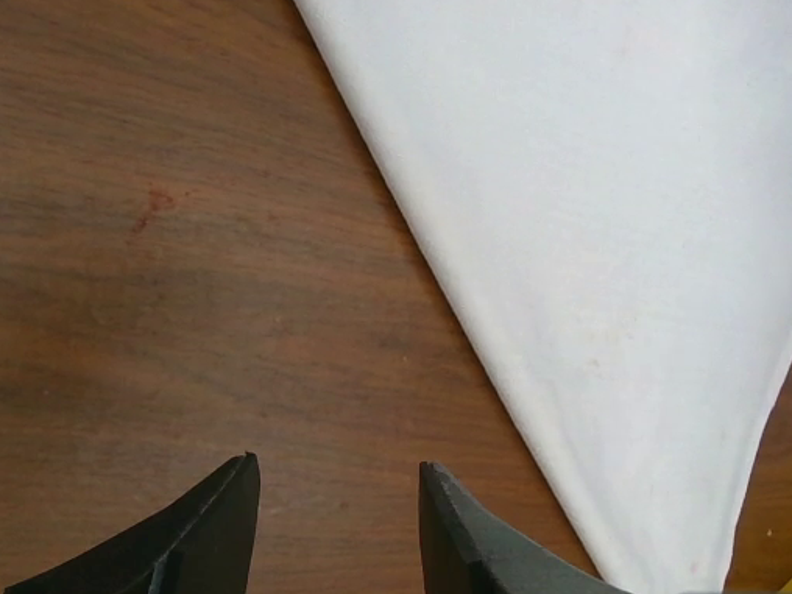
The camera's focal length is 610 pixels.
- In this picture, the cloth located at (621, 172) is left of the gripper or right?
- Right, as far as I can tell.
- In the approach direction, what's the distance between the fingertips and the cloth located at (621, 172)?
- The cloth located at (621, 172): 21 cm.
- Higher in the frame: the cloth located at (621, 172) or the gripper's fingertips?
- In the frame, the cloth located at (621, 172) appears higher than the gripper's fingertips.
